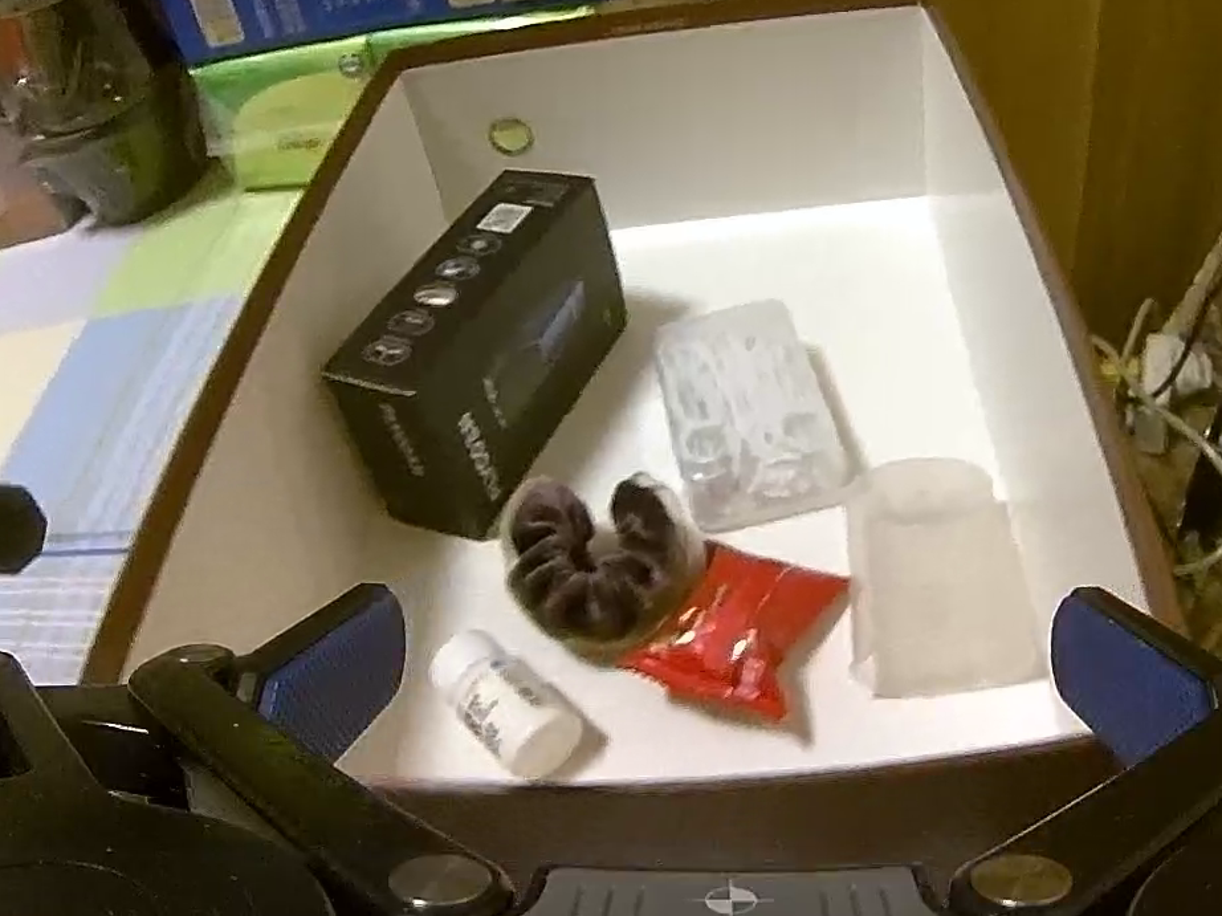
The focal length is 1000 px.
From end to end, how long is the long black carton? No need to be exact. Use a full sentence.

Taking its longest dimension, the long black carton measures about 145 millimeters.

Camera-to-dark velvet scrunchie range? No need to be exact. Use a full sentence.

The distance between the camera and the dark velvet scrunchie comes out to 314 millimeters.

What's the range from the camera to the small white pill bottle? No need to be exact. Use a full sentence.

The small white pill bottle appears at a camera distance of 279 millimeters.

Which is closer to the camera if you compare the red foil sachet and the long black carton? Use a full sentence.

Out of the red foil sachet and the long black carton, closest to the camera is the red foil sachet.

